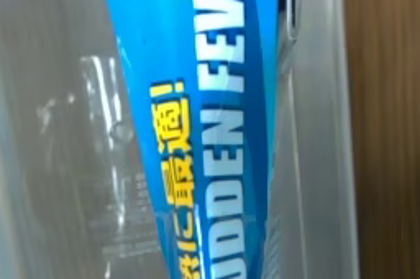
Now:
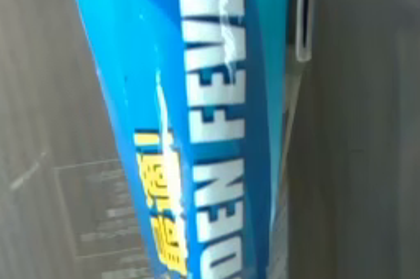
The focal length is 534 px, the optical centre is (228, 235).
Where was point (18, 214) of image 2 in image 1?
[49, 204]
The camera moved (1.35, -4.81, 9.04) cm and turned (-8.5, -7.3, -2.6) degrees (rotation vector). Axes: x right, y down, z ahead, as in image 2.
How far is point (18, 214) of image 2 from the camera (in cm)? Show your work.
Match in image 1: (49, 204)
Lens distortion: small
With the camera's turn undone = (49, 204) rotated by (8.5, 7.3, 2.6) degrees = (123, 119)
Shift in x = 123 - 18 = 105 px
Pixels from centre = 123 - 228 = -105 px
Depth = (focal length · move right - pixels from centre · move ahead) / shift = (534 · 1.35 - (-105) · 9.04) / 105 = (720.9 - (-949.2)) / 105 = 1670.1 / 105 = 15.9 cm
